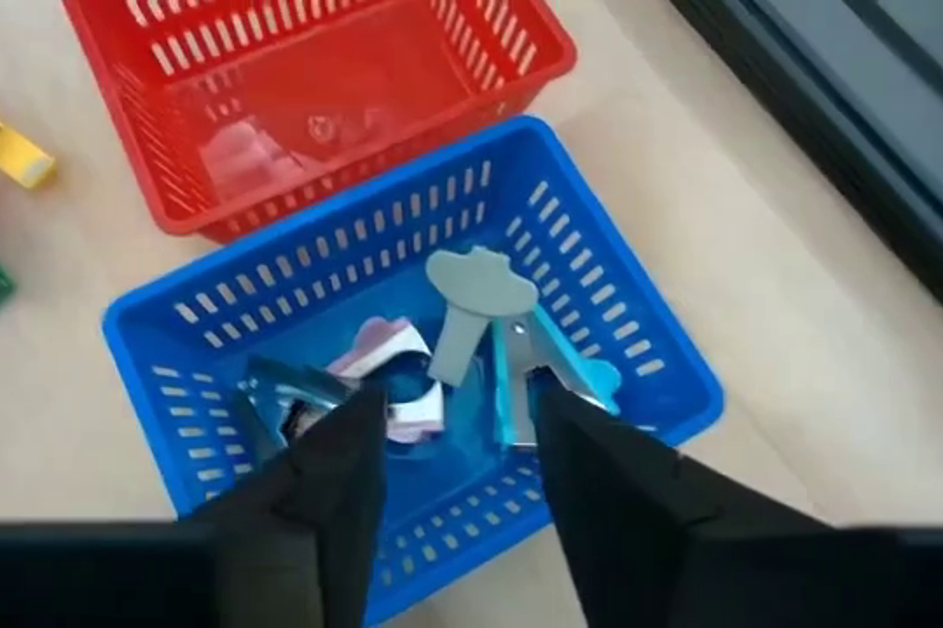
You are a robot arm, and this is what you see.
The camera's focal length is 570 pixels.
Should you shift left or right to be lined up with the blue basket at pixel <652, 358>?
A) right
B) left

A

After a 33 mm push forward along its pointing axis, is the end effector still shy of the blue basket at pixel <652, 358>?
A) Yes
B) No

A

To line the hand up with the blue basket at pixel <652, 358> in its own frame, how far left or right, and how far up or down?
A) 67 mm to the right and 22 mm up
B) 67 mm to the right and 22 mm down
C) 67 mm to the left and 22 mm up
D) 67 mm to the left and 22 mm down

B

